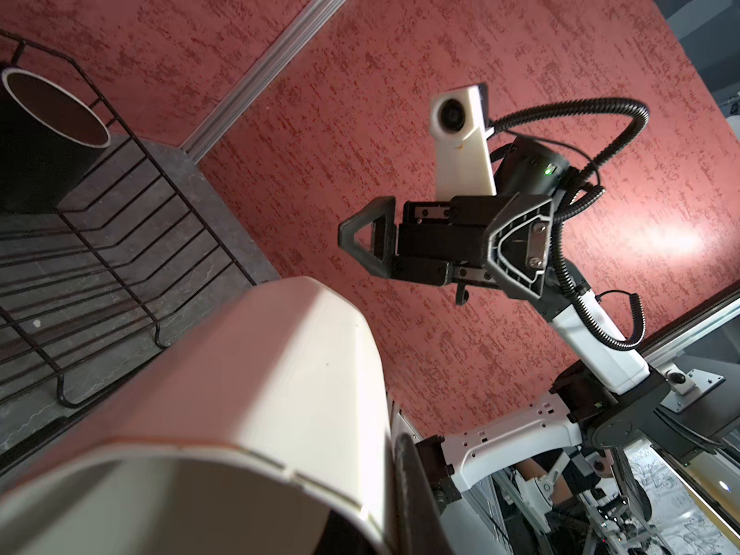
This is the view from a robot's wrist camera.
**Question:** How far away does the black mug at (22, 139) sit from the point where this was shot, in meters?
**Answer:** Roughly 0.282 m.

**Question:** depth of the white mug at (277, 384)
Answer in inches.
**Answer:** It's about 2.7 in away.

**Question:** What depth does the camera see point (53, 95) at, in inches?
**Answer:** Its depth is about 12.4 in.

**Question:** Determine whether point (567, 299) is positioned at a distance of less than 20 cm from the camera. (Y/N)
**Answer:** N

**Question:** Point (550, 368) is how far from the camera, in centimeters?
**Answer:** It's about 75.7 cm away.

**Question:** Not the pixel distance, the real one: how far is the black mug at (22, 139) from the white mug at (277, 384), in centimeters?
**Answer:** About 37.8 cm, straight-line.

